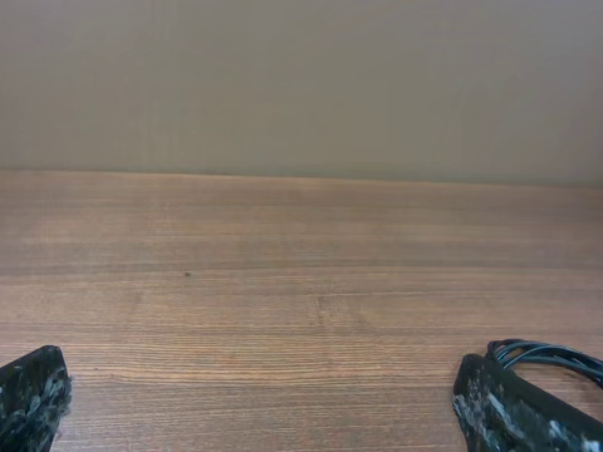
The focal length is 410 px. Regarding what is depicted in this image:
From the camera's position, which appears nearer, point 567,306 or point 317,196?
point 567,306

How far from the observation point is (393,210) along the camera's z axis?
0.561 meters

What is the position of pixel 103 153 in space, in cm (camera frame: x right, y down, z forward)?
(-29.4, -10.7, 58.2)

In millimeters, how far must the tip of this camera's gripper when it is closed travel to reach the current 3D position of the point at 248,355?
235

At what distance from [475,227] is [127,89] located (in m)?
0.499

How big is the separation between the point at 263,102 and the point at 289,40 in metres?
0.088

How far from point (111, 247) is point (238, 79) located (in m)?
0.287

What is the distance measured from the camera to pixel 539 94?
0.623 metres

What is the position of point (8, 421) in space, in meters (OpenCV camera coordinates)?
(-0.054, 0.036, 0.070)

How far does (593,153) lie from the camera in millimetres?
686

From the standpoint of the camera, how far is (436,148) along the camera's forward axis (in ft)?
2.123

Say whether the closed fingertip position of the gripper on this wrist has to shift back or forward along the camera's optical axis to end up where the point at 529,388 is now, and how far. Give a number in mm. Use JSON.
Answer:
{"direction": "back", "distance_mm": 17}

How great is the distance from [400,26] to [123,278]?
0.467 metres

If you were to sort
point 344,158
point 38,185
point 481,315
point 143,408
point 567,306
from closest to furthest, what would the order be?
point 143,408, point 481,315, point 567,306, point 38,185, point 344,158

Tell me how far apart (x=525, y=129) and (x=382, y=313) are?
444mm

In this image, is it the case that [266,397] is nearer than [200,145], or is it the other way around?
[266,397]

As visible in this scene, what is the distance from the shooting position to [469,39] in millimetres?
569

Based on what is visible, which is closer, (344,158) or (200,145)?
(200,145)

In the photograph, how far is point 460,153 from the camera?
25.88 inches

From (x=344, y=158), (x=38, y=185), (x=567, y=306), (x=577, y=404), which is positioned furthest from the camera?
(x=344, y=158)

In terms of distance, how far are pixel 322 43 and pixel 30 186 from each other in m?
0.440

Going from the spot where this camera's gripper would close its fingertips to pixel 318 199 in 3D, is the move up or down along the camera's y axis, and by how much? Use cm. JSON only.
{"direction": "up", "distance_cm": 7.1}

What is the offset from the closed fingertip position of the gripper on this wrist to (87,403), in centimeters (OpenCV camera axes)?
(-13.6, 8.7, 16.9)

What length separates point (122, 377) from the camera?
0.285m

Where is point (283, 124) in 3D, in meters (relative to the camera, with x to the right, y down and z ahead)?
(-0.028, -0.148, 0.597)

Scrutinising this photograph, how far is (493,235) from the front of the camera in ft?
1.731

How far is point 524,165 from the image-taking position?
0.681 meters
